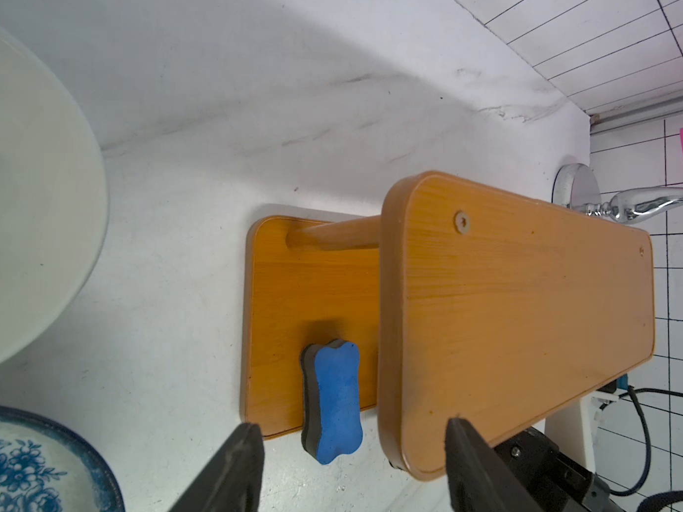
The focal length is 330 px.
How wide is the blue bone-shaped foam eraser @ (330, 362), so I know how far to open the claw? Answer in a sentence. The real width of the blue bone-shaped foam eraser @ (330, 362) is roughly 36 millimeters.
How far is the blue bone-shaped foam eraser @ (330, 362) from where the picture was taken? Answer in a sentence. The blue bone-shaped foam eraser @ (330, 362) lies at roughly 217 millimeters from the camera.
